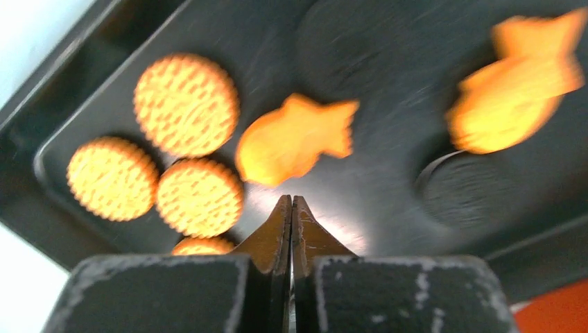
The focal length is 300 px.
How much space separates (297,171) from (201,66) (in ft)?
0.222

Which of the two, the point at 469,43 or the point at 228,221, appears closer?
the point at 469,43

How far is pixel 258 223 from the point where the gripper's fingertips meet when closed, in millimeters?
42

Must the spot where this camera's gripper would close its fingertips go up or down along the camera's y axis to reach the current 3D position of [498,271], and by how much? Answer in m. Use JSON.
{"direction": "down", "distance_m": 0.046}

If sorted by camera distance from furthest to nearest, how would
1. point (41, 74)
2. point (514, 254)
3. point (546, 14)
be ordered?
point (514, 254)
point (41, 74)
point (546, 14)

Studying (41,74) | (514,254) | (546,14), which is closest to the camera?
(546,14)

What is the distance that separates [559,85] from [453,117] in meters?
0.042

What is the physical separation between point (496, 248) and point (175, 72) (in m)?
0.205

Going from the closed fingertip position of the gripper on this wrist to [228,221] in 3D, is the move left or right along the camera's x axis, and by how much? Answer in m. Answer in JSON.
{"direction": "left", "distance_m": 0.037}

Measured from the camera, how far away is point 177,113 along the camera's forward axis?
144mm

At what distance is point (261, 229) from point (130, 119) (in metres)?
0.107

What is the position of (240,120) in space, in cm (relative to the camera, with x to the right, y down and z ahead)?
(-2.8, -2.4, 15.4)

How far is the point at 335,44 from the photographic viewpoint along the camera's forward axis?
0.135 m

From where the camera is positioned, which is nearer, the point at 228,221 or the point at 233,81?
the point at 233,81

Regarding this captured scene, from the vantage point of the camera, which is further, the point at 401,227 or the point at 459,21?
the point at 401,227

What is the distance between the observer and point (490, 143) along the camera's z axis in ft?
0.451

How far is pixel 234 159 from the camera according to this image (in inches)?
6.36

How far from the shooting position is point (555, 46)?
121 mm

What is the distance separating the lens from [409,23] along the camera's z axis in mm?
130

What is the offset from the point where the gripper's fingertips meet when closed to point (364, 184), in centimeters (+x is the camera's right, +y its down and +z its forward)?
(4.0, -0.8, 1.7)

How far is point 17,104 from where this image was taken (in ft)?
0.510

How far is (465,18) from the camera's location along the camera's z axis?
127mm

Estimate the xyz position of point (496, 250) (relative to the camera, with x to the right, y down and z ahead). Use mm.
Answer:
(123, 50, 180)

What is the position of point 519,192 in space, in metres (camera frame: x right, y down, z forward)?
(0.123, 0.014, 0.162)

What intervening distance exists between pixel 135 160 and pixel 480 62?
178mm

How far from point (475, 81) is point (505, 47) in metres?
0.017

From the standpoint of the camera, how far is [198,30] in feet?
0.447
